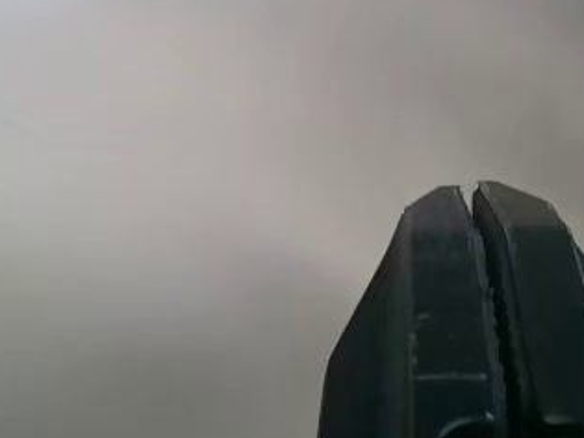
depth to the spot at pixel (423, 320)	7 centimeters
